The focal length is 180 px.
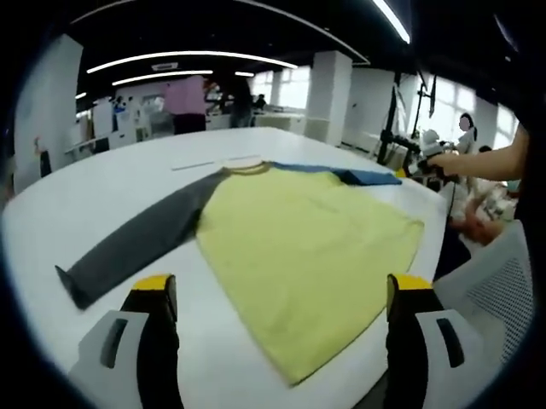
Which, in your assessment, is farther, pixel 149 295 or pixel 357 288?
pixel 357 288

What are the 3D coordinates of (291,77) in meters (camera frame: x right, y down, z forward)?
(0.331, -3.920, 4.788)

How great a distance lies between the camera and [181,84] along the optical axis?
1233mm

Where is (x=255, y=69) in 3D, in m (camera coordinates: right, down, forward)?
(-0.904, -4.670, 5.180)

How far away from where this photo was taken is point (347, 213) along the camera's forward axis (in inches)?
12.30

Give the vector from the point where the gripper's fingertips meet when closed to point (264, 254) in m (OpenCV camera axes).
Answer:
(-0.017, 0.015, 0.090)

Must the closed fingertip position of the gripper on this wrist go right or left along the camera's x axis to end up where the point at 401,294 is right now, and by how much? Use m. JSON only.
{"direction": "right", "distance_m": 0.065}

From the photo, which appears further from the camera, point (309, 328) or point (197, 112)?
point (197, 112)

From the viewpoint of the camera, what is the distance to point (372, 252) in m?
0.229

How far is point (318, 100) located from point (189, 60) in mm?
4300

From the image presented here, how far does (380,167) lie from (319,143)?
1.110 feet

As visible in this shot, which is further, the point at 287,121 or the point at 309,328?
the point at 287,121

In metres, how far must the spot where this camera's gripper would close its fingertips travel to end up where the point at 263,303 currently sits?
0.061

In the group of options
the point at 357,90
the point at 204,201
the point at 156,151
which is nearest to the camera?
the point at 204,201

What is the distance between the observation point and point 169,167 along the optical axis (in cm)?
43.7

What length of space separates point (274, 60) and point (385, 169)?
219.10 inches

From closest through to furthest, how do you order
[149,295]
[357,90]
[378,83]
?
[149,295] < [378,83] < [357,90]

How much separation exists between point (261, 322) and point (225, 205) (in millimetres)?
203

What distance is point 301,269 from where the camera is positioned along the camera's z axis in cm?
19.8

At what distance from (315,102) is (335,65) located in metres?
1.195

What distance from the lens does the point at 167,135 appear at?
1821mm

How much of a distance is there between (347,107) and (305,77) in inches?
59.64

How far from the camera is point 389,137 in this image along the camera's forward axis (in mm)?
756

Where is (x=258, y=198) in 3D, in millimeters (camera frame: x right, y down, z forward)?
(-41, -3, 326)

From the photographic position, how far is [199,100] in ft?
4.622

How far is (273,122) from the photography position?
9.250 ft

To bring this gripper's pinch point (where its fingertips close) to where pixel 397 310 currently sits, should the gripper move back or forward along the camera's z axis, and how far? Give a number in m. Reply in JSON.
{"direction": "back", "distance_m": 0.062}
